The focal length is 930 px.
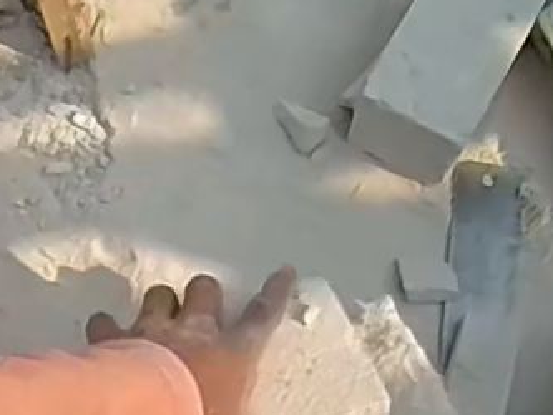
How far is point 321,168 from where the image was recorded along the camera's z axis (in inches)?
33.43

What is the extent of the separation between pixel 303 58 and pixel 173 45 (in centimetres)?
12.5

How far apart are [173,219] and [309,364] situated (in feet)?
1.13

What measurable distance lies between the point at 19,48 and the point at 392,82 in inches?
14.26

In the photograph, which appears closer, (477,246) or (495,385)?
(495,385)

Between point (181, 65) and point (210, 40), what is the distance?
0.04m

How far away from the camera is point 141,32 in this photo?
895 mm

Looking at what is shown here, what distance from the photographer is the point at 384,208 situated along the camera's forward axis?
84.2cm

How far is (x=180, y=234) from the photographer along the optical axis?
828mm

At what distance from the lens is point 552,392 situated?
79.3 cm

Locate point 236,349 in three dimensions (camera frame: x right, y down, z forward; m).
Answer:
(-0.021, 0.074, 0.484)

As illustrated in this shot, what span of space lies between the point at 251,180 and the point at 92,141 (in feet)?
0.51

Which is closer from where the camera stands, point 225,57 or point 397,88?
point 397,88

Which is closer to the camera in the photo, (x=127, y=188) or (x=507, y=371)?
(x=507, y=371)

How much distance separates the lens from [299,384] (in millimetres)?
505

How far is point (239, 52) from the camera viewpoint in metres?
0.90

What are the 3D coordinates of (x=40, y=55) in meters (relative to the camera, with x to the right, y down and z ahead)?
(-0.226, -0.145, 0.895)

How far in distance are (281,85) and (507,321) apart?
11.75 inches

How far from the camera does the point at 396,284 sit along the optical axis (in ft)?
2.66

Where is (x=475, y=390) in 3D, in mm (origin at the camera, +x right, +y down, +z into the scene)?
(161, 148, 753)

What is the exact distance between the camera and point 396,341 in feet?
1.87
